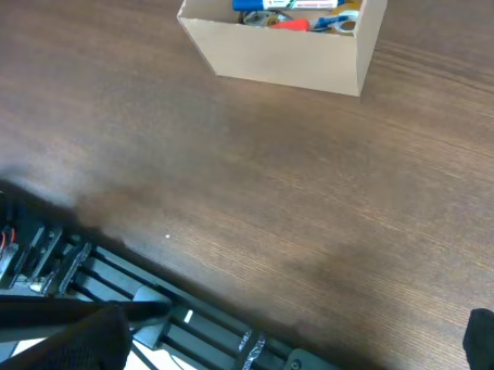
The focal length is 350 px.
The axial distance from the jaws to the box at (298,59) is 0.32 meters.
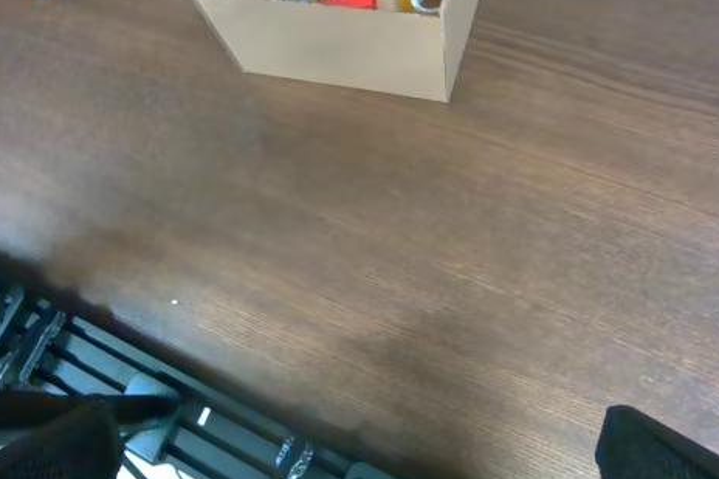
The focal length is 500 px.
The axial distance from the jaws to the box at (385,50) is 0.31 meters.
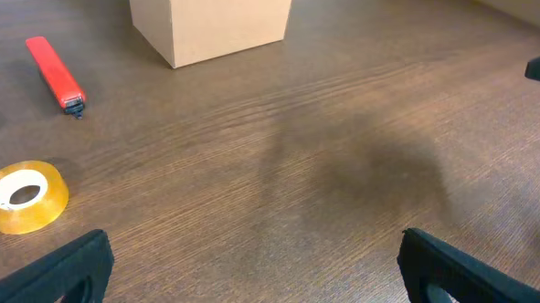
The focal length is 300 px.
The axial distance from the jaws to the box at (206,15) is 0.32 meters.
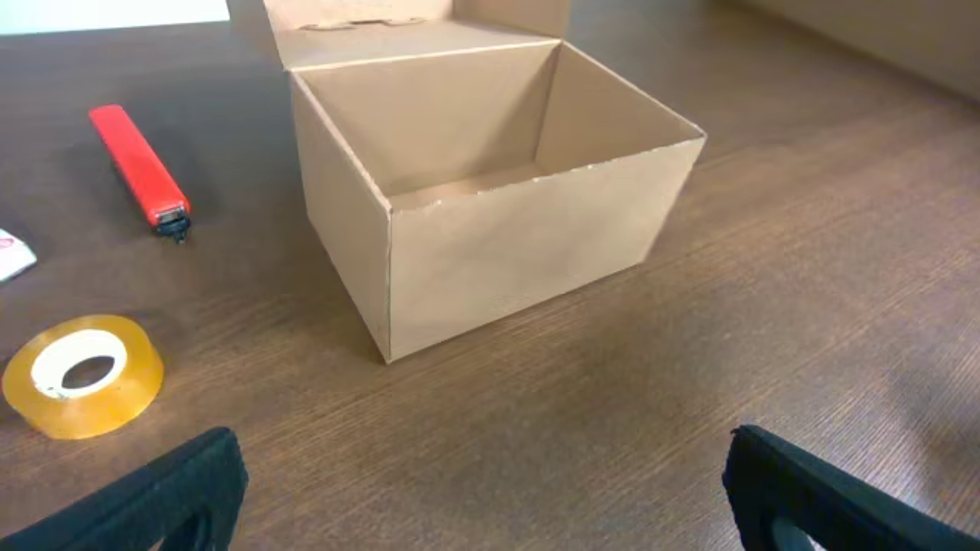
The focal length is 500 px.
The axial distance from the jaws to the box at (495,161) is 0.32 meters.
